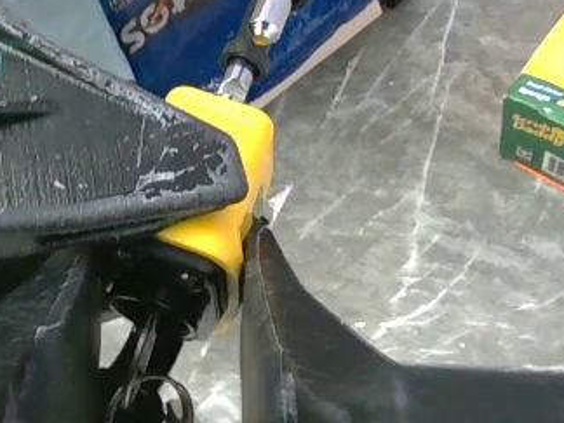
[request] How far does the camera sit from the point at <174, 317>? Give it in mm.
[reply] Roughly 128 mm.
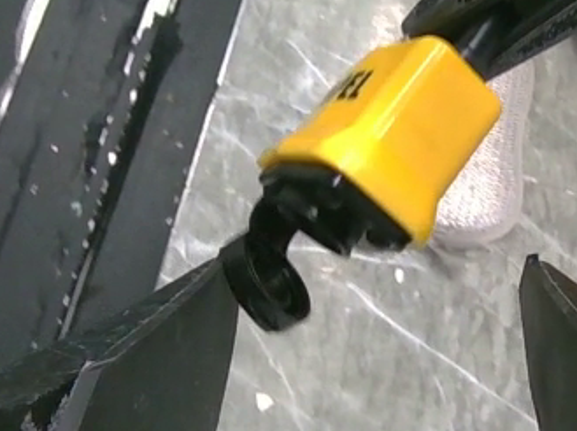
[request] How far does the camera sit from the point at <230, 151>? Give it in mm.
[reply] Roughly 413 mm.
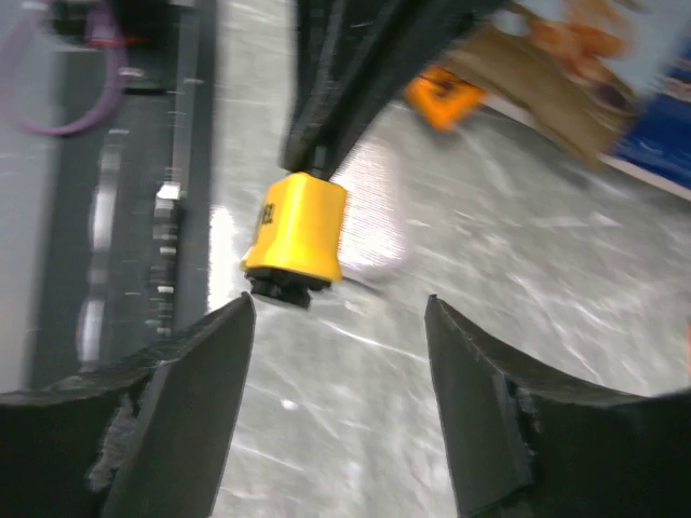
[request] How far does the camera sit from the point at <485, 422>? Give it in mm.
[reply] Roughly 84 mm.
